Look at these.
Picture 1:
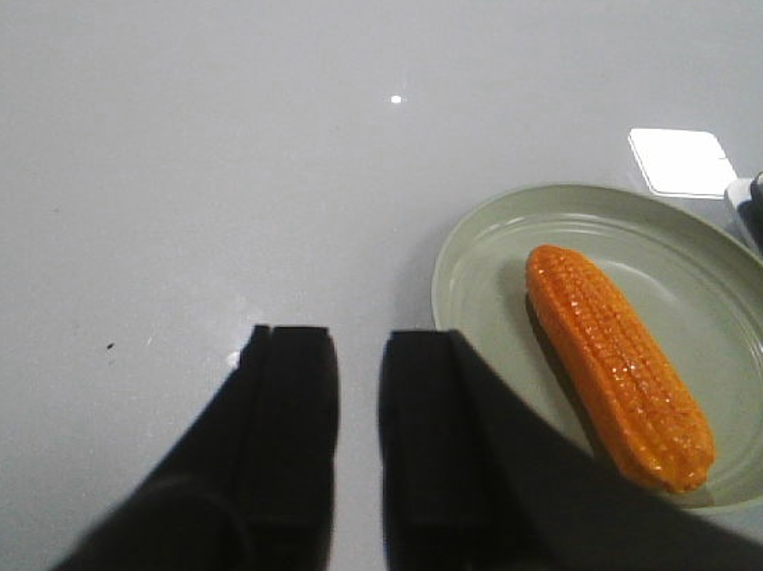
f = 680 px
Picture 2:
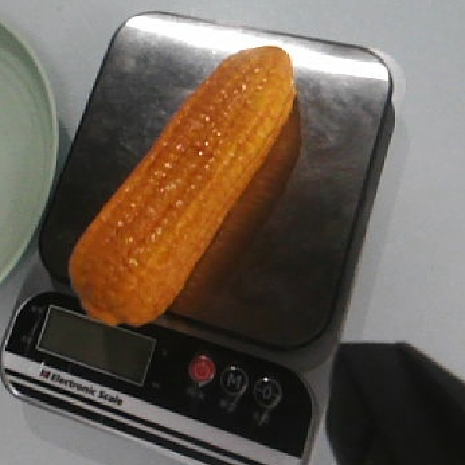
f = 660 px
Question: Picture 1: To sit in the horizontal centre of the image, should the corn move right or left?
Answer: left

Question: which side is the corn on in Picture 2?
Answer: left

